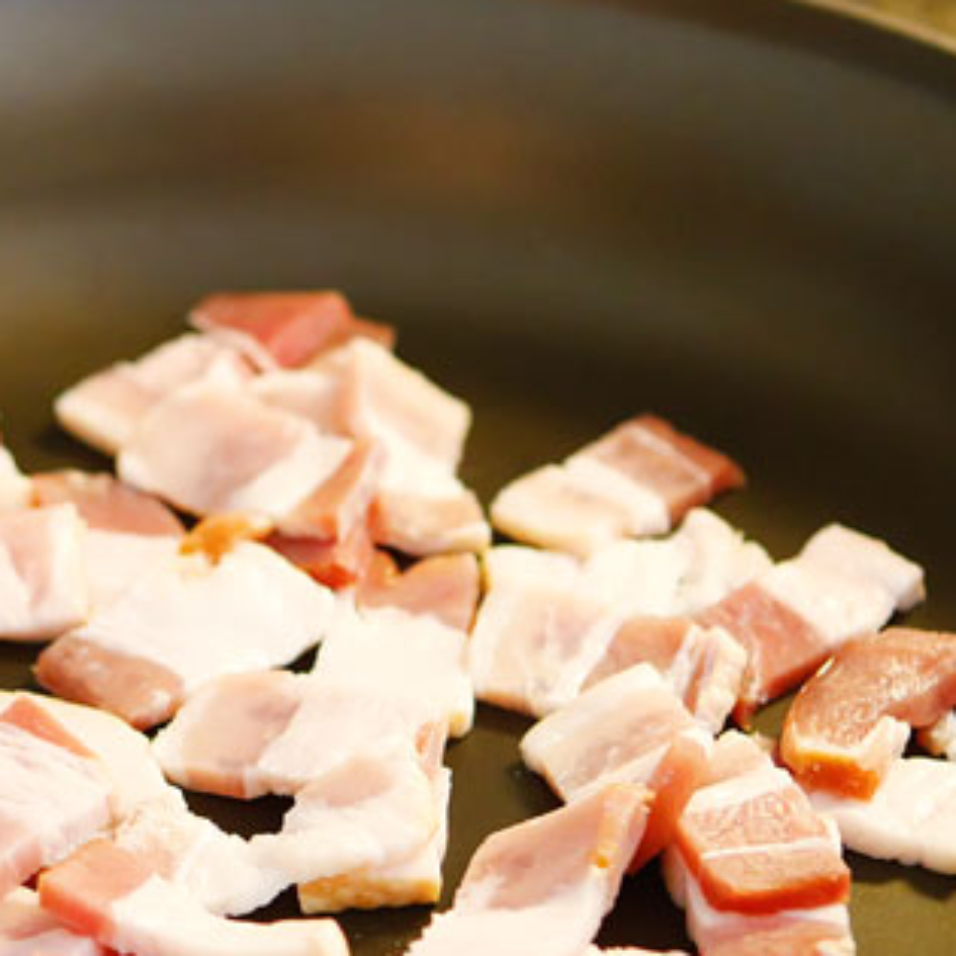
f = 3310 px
[INFO] the bacon lardon at column 186, row 632 or the spot at column 241, row 256 nearer camera: the bacon lardon at column 186, row 632
[INFO] closer one (the chopped bacon piece at column 183, row 924, the spot at column 614, row 271): the chopped bacon piece at column 183, row 924
[INFO] the spot at column 65, row 195 depth (from camera): 54 centimetres
[INFO] the spot at column 481, row 186 depth: 54 centimetres
